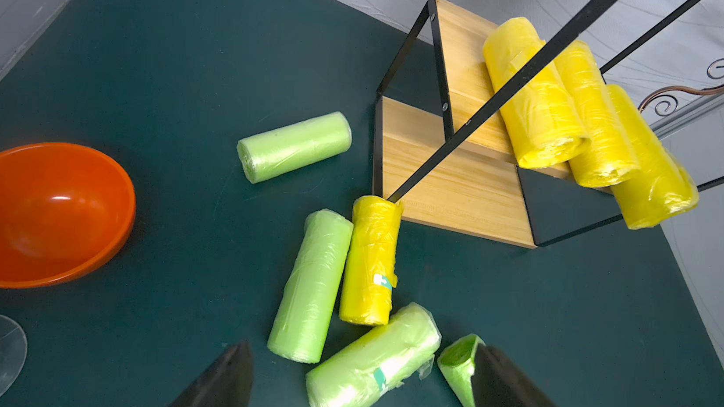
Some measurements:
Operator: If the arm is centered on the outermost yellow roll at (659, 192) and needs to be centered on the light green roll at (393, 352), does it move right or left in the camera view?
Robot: Left
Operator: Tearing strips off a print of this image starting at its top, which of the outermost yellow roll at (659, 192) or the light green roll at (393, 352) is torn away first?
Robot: The outermost yellow roll
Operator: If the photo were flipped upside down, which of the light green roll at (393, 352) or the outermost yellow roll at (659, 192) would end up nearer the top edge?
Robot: The light green roll
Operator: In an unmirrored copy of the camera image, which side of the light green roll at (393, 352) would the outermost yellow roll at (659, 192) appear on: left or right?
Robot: Right
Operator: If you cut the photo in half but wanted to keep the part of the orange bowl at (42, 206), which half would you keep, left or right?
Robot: Left
